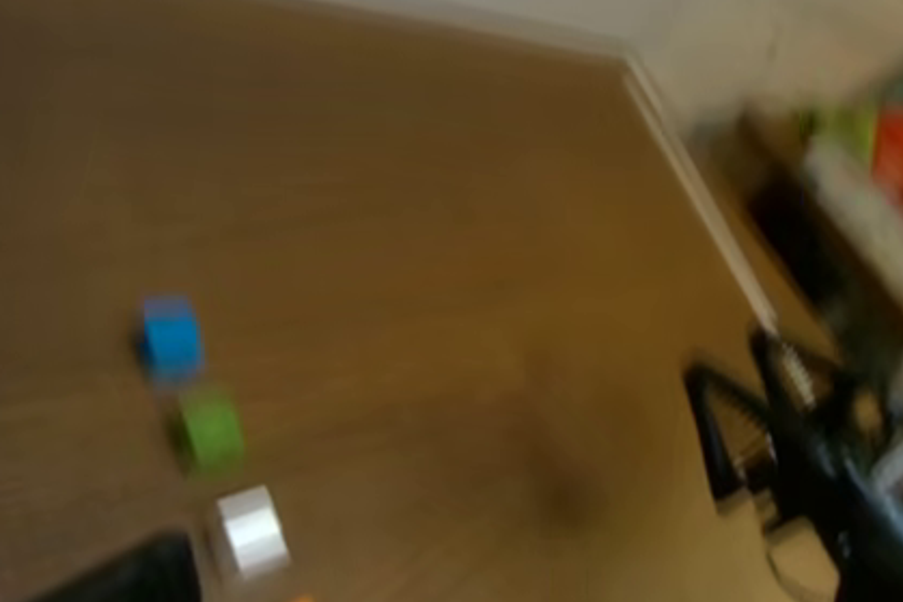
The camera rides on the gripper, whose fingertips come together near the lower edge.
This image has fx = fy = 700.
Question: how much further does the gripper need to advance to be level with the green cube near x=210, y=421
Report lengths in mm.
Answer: 256 mm

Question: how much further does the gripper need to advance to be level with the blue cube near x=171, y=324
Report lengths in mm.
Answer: 293 mm

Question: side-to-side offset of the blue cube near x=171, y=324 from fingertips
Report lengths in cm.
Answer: 22.5 cm to the left

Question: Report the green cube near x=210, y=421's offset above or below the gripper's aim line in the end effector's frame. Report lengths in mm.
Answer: 163 mm down

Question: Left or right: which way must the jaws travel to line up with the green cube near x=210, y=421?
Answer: left

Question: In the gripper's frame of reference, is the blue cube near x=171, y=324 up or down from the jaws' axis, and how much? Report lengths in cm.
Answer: 11.9 cm down

